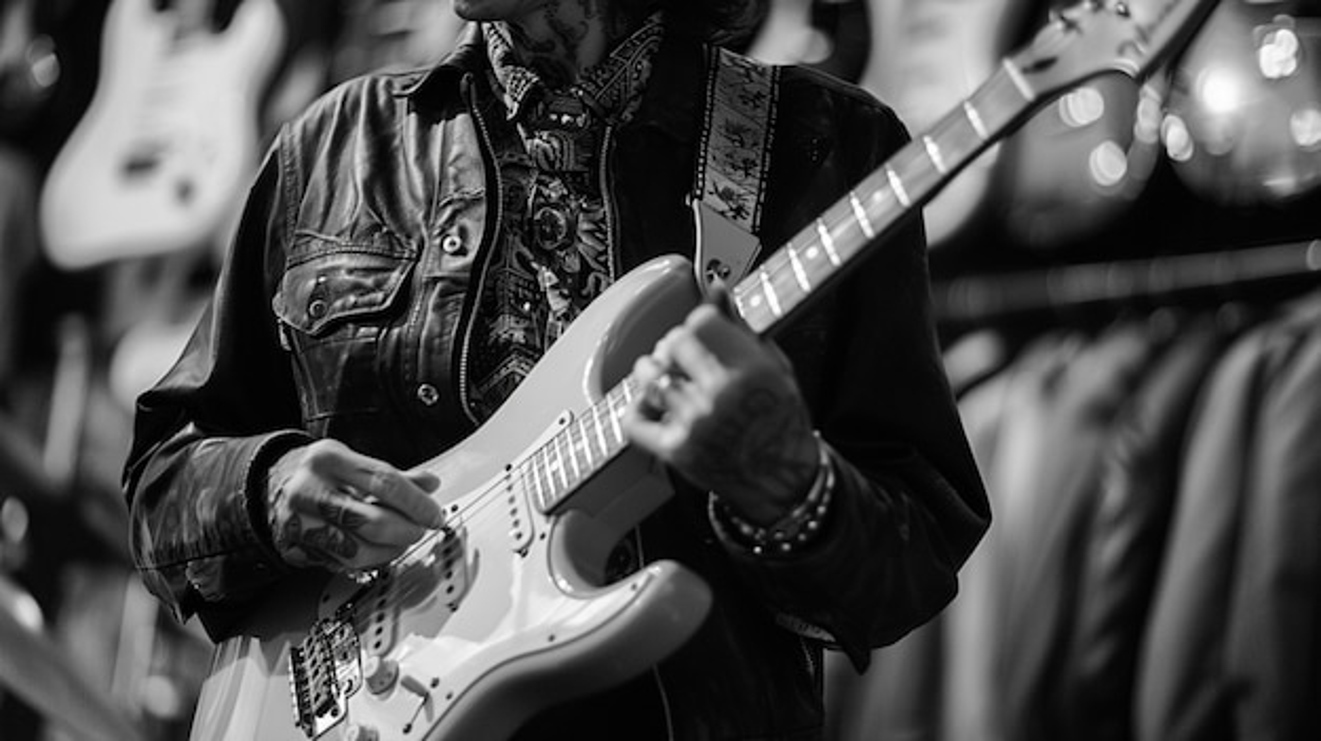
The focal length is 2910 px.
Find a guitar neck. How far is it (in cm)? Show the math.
Position in the image: (798, 267)
Opposite edges: (528, 490), (1026, 81)
Size in pixels = sqrt((1026 - 528)^2 + (490 - 81)^2) = 644 px
Actual size ≈ 45.1 cm
Distance = focal length * actual size / size in pixels = 2910 * 45.1 / 644 = 203.8 cm
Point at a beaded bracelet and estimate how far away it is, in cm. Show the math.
Position in the image: (790, 522)
Opposite edges: (733, 537), (832, 495)
Size in pixels = sqrt((832 - 733)^2 + (537 - 495)^2) = 108 px
Actual size ≈ 7.5 cm
Distance = focal length * actual size / size in pixels = 2910 * 7.5 / 108 = 202.1 cm
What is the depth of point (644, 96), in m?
2.334
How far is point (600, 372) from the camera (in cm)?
214.7
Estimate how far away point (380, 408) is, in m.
2.276
